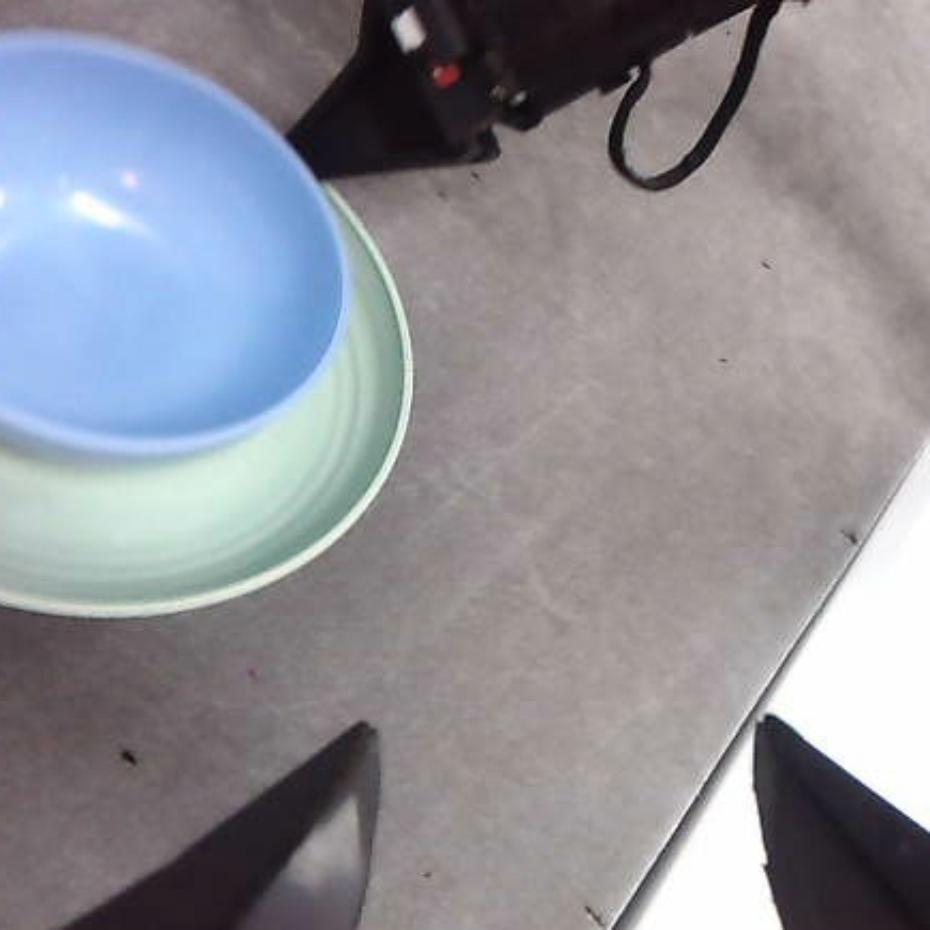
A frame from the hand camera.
Which way to the blue bowl at (110, 272) from the tool tip, left or right?
left
Should the hand be moved left or right to match up with the green plate at (5, 524)?
left
How far to go forward till I'm level with the green plate at (5, 524)?
approx. 5.9 inches
What's the along-axis gap between the gripper tips and the blue bowl at (110, 272)?
approx. 8.4 inches
